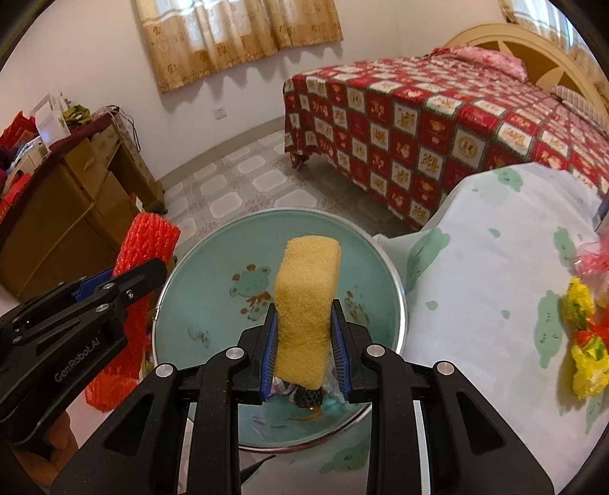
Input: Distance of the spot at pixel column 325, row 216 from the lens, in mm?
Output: 220 millimeters
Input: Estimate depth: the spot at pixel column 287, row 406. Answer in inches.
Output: 10.7 inches
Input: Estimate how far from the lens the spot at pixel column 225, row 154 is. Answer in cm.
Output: 172.0 centimeters
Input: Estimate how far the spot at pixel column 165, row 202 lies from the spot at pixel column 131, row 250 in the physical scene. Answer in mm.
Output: 1605 millimeters
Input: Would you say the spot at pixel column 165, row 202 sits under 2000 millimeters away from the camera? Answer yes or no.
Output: yes
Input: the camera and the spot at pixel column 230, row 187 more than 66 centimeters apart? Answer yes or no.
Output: yes
